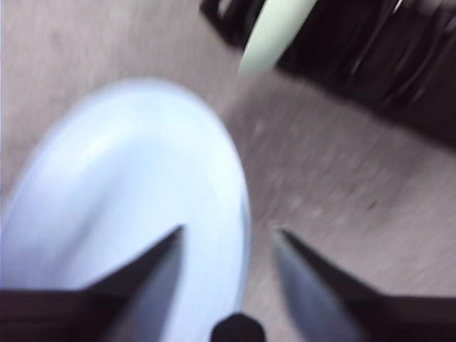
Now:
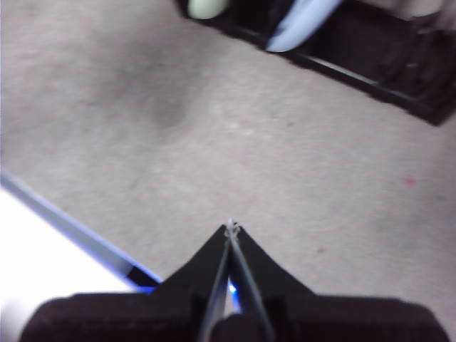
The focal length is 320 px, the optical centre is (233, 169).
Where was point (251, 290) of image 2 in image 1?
on the gripper
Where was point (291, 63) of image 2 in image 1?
[375, 116]
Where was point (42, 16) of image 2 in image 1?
[69, 49]
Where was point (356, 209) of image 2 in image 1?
out of view
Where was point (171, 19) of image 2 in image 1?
[215, 52]
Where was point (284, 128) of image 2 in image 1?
[366, 210]
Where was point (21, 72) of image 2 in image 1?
[56, 121]
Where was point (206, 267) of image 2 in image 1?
on the gripper
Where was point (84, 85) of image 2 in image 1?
hidden
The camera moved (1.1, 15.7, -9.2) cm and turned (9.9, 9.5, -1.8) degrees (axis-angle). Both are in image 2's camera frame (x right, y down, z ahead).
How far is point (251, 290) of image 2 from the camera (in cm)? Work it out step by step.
Match in image 1: it moves with the camera, so can't triangulate
Depth by eye ≈ 8.7 cm
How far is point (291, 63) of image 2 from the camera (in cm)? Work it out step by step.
Match in image 1: (375, 116)
Lens distortion: small
With the camera's turn undone = (375, 116) rotated by (-9.9, -9.5, 1.8) degrees = (315, 177)
Parallax in y = 177 - 63 = 114 px
Pixels from centre = 177 - 169 = 8 px
Depth = (focal length · move down - pixels from centre · move ahead) / parallax = (320 · 15.7 - 8 · (-9.2)) / 114 = (5024 - (-73.6)) / 114 = 5097.6 / 114 = 44.7 cm
